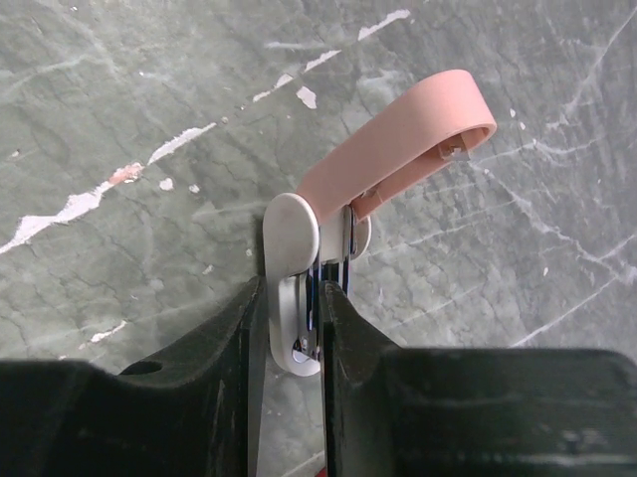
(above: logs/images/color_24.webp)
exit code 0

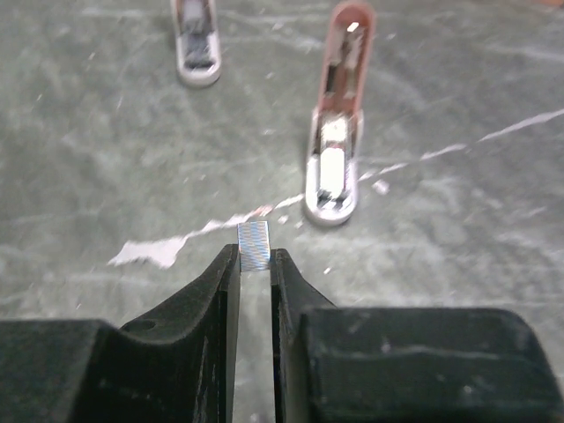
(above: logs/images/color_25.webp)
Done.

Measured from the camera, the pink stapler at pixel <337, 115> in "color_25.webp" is 21.4 cm away.
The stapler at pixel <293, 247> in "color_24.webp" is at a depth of 13.9 cm.
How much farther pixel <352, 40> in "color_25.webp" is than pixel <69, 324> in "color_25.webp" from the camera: 15.6 cm.
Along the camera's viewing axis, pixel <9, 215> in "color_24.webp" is 11.3 cm out.
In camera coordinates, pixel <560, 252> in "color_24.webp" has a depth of 25.7 cm.
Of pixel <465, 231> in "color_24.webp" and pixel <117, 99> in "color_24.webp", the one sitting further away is pixel <465, 231> in "color_24.webp".
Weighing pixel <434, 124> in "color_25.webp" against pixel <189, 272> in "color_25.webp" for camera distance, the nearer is pixel <189, 272> in "color_25.webp".
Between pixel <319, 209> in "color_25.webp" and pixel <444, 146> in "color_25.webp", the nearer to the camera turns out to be pixel <319, 209> in "color_25.webp".
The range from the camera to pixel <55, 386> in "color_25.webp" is 3.0 cm.
